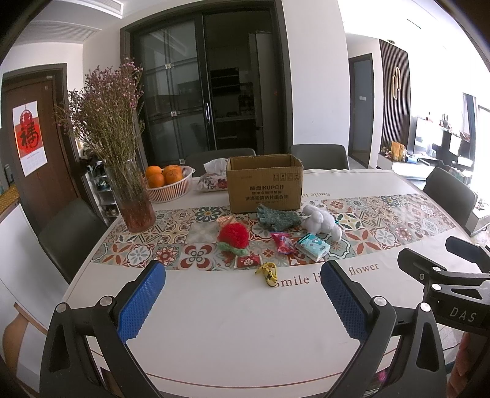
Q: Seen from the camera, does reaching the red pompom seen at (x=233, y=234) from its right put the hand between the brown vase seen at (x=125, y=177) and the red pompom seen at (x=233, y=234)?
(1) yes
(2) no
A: 2
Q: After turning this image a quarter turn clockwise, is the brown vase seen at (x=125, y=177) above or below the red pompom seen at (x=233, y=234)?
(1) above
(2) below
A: 1
